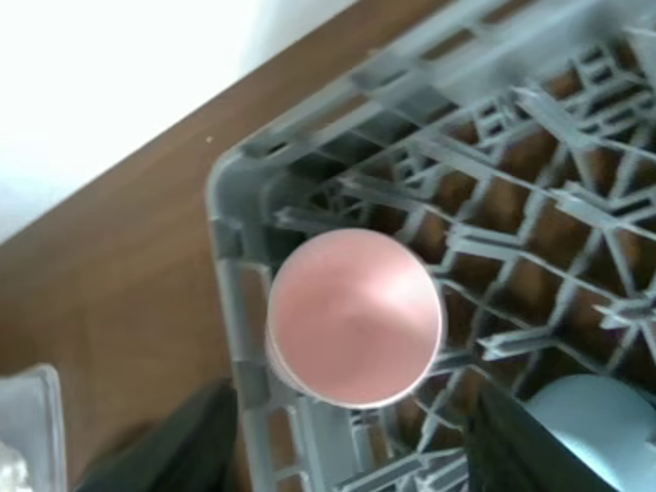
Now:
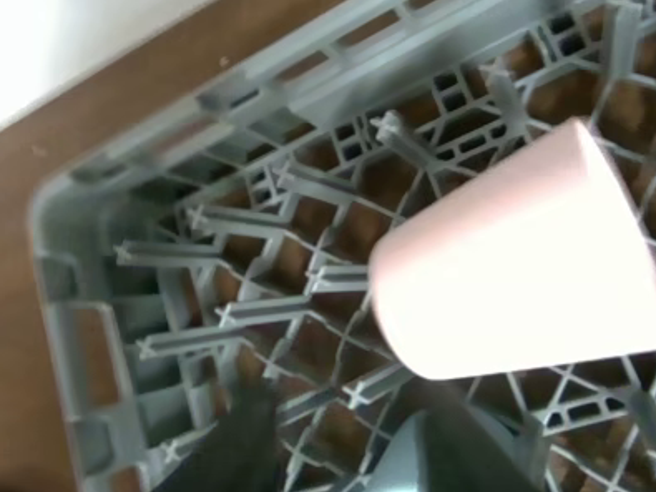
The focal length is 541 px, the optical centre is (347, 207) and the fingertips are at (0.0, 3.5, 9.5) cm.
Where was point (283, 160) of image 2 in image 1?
[426, 139]
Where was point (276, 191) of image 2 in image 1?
[419, 168]
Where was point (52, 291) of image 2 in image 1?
[223, 249]
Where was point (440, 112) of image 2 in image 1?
[585, 85]
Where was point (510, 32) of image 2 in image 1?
out of view
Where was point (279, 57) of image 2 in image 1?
[427, 36]
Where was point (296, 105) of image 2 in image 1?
[441, 83]
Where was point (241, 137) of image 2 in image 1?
[388, 116]
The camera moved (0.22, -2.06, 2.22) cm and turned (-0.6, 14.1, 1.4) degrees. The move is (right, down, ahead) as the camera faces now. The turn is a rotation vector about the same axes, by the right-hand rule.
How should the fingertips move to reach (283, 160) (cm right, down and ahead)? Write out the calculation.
Match in image 1: (426, 139)
Lens distortion: small
Corrected for the turn = (426, 139) rotated by (0.6, -14.1, -1.4) degrees = (290, 133)
Shift in y = 133 - 160 = -27 px
Pixels from centre = 133 - 207 = -74 px
Depth = (focal length × move down - pixels from centre × move ahead) / shift = (541 × (-2.06) - (-74) × 2.22) / (-27) = (-1114.46 - (-164.28)) / (-27) = -950.18 / (-27) = 35.2 cm
Right of the camera = (x - centre x) × depth / focal length = (283 - 347) × 35.2 / 541 = -4.2 cm
Down from the camera = (y - centre y) × depth / focal length = (160 - 207) × 35.2 / 541 = -3.1 cm
Offset = (right, down, depth) - fingertips = (-4.2, -3.1, 35.2) - (0.0, 3.5, 9.5) = (-4.2, -6.6, 25.7) cm
Between the fingers? no
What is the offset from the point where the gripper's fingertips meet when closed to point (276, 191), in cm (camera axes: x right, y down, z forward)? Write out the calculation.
Match in image 1: (419, 168)
Lens distortion: small
Corrected for the turn = (419, 168) rotated by (0.6, -14.1, -1.4) degrees = (284, 162)
Shift in y = 162 - 191 = -29 px
Pixels from centre = 162 - 207 = -45 px
Depth = (focal length × move down - pixels from centre × move ahead) / shift = (541 × (-2.06) - (-45) × 2.22) / (-29) = (-1114.46 - (-99.9)) / (-29) = -1014.56 / (-29) = 35.0 cm
Right of the camera = (x - centre x) × depth / focal length = (276 - 347) × 35.0 / 541 = -4.6 cm
Down from the camera = (y - centre y) × depth / focal length = (191 - 207) × 35.0 / 541 = -1.0 cm
Offset = (right, down, depth) - fingertips = (-4.6, -1.0, 35.0) - (0.0, 3.5, 9.5) = (-4.6, -4.5, 25.5) cm
Between the fingers? no
